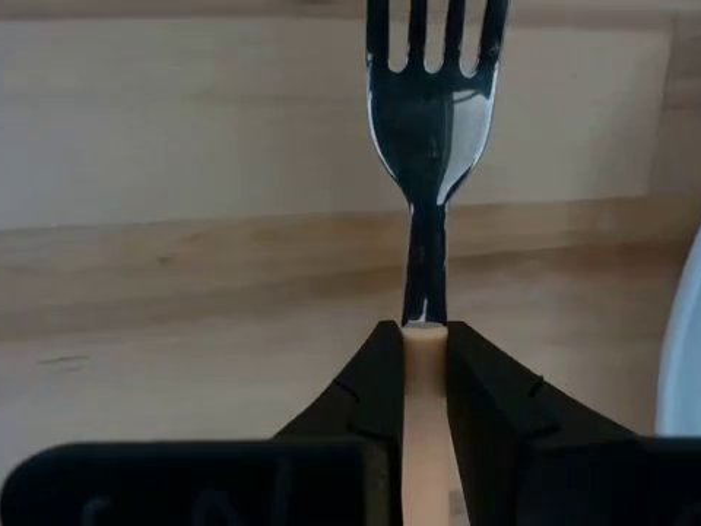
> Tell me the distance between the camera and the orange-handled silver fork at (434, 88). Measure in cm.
Roughly 8.8 cm
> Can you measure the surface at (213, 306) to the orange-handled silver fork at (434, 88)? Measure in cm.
Roughly 7.2 cm
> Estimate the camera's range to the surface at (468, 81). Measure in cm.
Roughly 8.8 cm
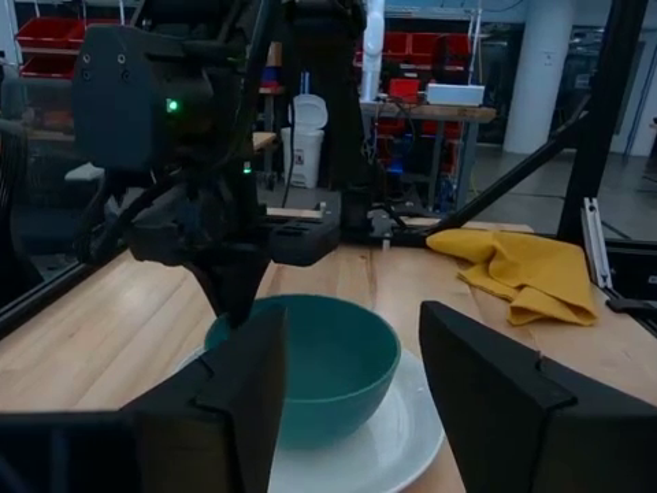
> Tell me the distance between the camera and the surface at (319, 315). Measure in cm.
Roughly 40.8 cm
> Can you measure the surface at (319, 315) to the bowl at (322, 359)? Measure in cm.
Roughly 4.0 cm
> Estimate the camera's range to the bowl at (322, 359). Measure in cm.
Roughly 40.2 cm
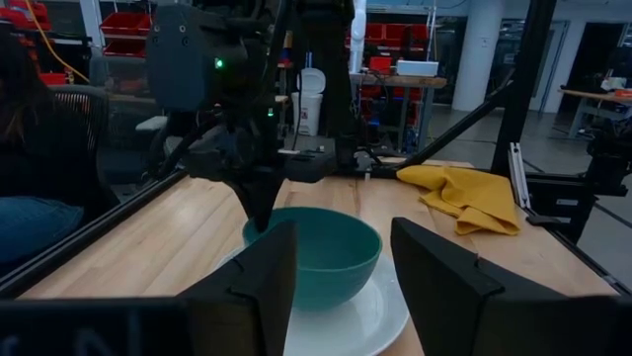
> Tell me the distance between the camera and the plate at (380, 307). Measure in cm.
Roughly 35.7 cm
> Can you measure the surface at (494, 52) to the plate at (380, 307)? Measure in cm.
Roughly 547.3 cm
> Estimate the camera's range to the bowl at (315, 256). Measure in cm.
Roughly 40.3 cm
